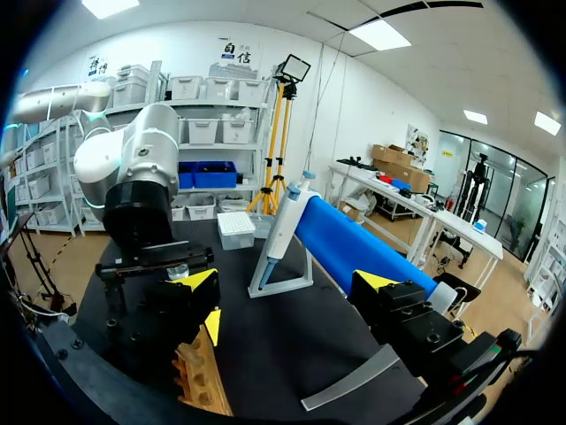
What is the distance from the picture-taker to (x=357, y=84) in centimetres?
241.6

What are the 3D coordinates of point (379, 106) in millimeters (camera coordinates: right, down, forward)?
(1697, -1831, 2744)

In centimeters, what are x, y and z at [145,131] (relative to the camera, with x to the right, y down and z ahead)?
(-20.5, -11.0, 19.6)

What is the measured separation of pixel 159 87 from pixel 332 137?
2403 millimetres

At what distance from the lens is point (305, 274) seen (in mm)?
445

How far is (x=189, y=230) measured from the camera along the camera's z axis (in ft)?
2.00

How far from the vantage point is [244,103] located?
4.960 ft

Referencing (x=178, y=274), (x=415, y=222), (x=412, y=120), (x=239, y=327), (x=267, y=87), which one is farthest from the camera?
(x=412, y=120)

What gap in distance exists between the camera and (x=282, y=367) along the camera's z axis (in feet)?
0.79

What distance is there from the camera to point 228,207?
192.9cm

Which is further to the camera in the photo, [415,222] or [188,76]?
[415,222]

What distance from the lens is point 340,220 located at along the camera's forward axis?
0.718 ft

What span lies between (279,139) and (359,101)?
1.59 metres

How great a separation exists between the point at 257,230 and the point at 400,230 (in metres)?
2.73

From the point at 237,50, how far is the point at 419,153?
442.3cm

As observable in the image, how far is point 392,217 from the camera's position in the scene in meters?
2.79

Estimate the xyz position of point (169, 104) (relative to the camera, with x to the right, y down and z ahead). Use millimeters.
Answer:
(-1050, -911, 1237)

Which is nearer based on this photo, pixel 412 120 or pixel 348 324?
pixel 348 324

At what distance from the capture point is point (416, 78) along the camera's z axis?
2062 millimetres

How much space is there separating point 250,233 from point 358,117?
292.9 centimetres

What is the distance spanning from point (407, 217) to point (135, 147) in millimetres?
3894

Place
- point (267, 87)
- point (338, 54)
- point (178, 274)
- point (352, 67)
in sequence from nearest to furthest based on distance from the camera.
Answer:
point (178, 274) → point (267, 87) → point (338, 54) → point (352, 67)

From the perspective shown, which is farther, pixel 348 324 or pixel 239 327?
pixel 348 324
